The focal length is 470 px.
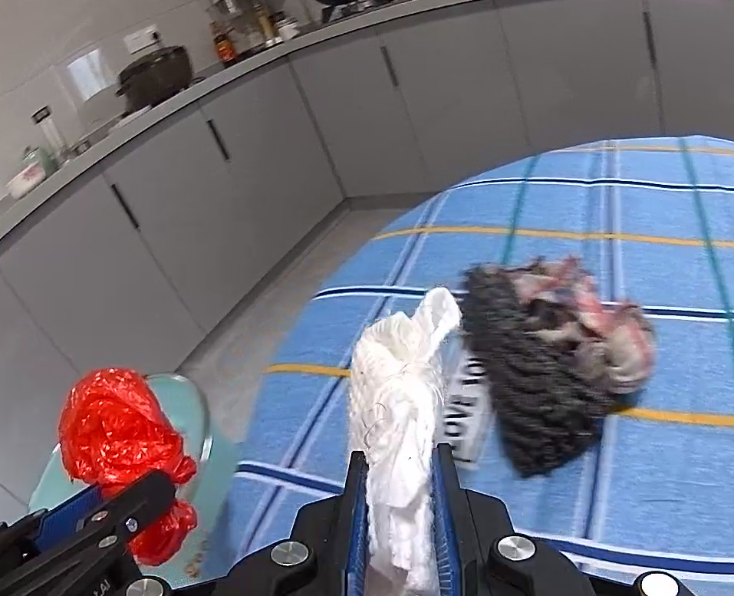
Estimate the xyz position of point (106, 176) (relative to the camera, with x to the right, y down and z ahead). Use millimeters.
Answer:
(-720, -349, 1146)

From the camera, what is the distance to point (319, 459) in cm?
24.2

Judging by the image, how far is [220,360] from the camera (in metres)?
1.502

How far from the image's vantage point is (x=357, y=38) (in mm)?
1438

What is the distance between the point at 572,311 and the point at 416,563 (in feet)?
0.524

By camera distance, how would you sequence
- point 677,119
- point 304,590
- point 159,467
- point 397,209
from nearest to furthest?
point 304,590 < point 159,467 < point 677,119 < point 397,209

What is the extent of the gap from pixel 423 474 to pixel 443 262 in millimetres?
255

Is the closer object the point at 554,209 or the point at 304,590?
the point at 304,590

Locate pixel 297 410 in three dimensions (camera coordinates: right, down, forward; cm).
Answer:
(-4.3, 6.7, 27.8)

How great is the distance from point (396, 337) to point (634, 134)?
4.473 ft

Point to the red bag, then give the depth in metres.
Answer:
[115, 431], 0.184 metres

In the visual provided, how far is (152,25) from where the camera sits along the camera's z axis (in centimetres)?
168.0

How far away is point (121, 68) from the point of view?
1.613 metres

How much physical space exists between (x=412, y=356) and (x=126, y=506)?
0.121m

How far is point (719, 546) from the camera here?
0.438 ft

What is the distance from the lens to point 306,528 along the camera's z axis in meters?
0.085

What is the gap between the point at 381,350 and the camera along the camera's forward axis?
0.507ft

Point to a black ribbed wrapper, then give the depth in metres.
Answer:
(538,385), 0.192 metres

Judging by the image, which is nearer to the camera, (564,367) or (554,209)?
(564,367)
